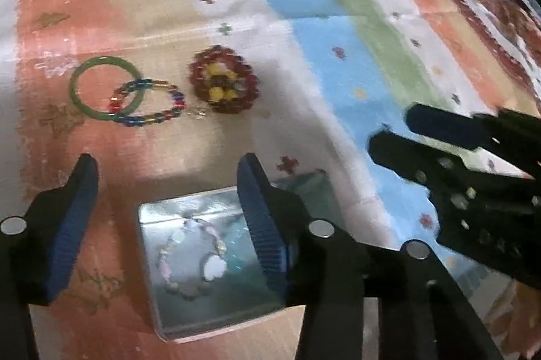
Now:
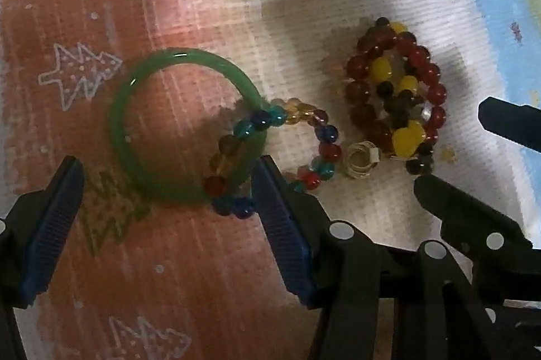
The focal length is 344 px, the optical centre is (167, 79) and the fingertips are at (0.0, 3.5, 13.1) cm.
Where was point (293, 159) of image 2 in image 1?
[158, 107]
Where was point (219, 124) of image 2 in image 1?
[122, 89]
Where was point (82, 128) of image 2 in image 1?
[56, 87]
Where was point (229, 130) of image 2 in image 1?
[125, 91]
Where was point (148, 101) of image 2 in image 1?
[89, 78]
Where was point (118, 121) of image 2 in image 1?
[74, 85]
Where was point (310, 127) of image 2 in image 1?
[169, 94]
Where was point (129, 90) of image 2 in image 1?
[80, 73]
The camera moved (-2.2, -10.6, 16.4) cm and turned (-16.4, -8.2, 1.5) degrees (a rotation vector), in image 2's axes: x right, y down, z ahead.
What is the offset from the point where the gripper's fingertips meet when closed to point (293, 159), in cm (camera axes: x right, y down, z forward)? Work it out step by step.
Same point in image 1: (158, 107)
Lens distortion: small
With the camera's turn undone = (158, 107) rotated by (16.4, 8.2, -1.5) degrees = (207, 7)
Parallax in y = 7 − 159 = -152 px
Pixels from centre = 7 − 79 = -72 px
Depth = (focal length × move down − pixels from centre × move ahead) ÷ parallax = (344 × (-10.6) − (-72) × 16.4) ÷ (-152) = (-3646.4 − (-1180.8)) ÷ (-152) = -2465.6 ÷ (-152) = 16.2 cm
Right of the camera ≈ 6.4 cm
Down from the camera ≈ 4.0 cm
From the fingertips = (right, down, depth) − fingertips = (6.4, 4.0, 16.2) − (0.0, 3.5, 13.1) = (6.4, 0.5, 3.1) cm
Is that point where the fingertips would close? no
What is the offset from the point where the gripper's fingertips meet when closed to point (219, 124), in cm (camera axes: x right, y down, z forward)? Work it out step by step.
Same point in image 1: (122, 89)
Lens distortion: small
With the camera's turn undone = (122, 89) rotated by (16.4, 8.2, -1.5) degrees = (170, -11)
Parallax in y = -11 − 124 = -135 px
Pixels from centre = -11 − 79 = -90 px
Depth = (focal length × move down − pixels from centre × move ahead) ÷ parallax = (344 × (-10.6) − (-90) × 16.4) ÷ (-135) = (-3646.4 − (-1476)) ÷ (-135) = -2170.4 ÷ (-135) = 16.1 cm
Right of the camera = (x − centre x) × depth ÷ focal length = (219 − 167) × 16.1 ÷ 344 = 2.4 cm
Down from the camera = (y − centre y) × depth ÷ focal length = (124 − 79) × 16.1 ÷ 344 = 2.1 cm
From the fingertips = (right, down, depth) − fingertips = (2.4, 2.1, 16.1) − (0.0, 3.5, 13.1) = (2.4, -1.4, 3.0) cm
Is that point where the fingertips would close? no
